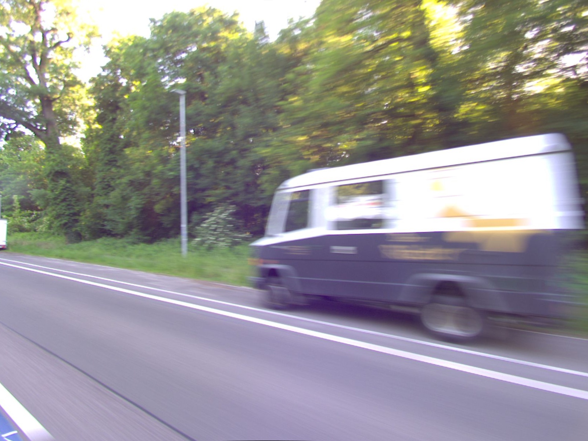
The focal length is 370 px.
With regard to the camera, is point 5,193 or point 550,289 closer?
point 550,289

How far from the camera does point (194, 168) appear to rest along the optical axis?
21538mm

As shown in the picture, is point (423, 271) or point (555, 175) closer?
point (555, 175)

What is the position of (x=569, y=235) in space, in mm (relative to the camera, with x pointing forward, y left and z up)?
(4530, -3223, -168)

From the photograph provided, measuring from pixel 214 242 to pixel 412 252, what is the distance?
48.4 feet

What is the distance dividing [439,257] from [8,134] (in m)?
37.8

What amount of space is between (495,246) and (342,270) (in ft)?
7.50

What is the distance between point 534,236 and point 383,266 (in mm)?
1962

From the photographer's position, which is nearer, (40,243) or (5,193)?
(40,243)

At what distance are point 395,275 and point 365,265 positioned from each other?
481 millimetres

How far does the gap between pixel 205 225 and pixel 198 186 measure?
3019 millimetres

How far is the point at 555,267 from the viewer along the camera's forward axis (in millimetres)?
4510

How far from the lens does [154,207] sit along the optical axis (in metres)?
23.3

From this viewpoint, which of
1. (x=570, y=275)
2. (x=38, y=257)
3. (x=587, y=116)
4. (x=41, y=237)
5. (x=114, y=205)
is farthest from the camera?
(x=41, y=237)

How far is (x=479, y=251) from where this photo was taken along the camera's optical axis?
500 centimetres

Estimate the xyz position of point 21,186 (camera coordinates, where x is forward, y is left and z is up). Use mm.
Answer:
(46079, 35903, 4381)

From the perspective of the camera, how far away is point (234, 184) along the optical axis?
1939 cm

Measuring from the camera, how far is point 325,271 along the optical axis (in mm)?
6328

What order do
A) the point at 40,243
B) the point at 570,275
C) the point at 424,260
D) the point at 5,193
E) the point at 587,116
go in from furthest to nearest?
the point at 5,193 > the point at 40,243 > the point at 587,116 > the point at 424,260 > the point at 570,275

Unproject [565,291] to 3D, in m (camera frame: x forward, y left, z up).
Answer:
(4.46, -3.13, -0.80)

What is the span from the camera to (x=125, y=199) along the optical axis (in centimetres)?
2741

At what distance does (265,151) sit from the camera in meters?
14.9

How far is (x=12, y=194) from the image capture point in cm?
4628
